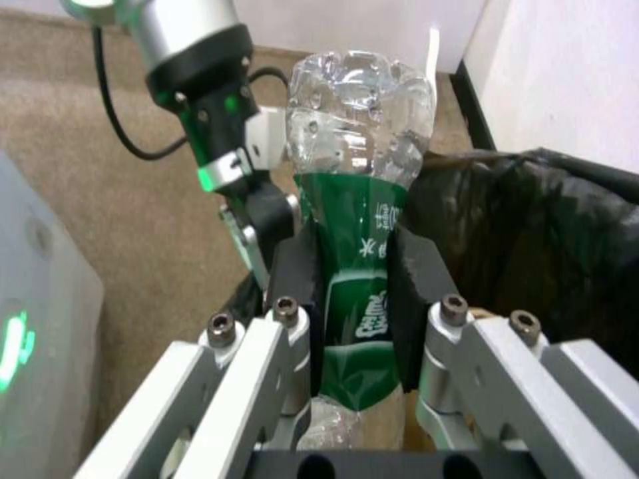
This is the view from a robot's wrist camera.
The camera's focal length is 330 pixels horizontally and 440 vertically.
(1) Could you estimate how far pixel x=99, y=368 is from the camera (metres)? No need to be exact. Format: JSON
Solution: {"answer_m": 0.42}
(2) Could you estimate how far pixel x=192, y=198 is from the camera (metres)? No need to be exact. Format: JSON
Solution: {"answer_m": 0.58}
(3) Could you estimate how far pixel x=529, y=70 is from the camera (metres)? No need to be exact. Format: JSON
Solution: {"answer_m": 0.62}
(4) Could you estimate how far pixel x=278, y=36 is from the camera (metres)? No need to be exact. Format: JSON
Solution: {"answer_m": 0.77}
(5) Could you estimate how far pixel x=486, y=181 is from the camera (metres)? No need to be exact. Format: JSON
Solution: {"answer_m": 0.18}
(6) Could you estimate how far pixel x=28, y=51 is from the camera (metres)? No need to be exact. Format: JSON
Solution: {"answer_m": 0.69}
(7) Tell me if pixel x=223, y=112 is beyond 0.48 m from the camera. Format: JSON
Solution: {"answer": false}
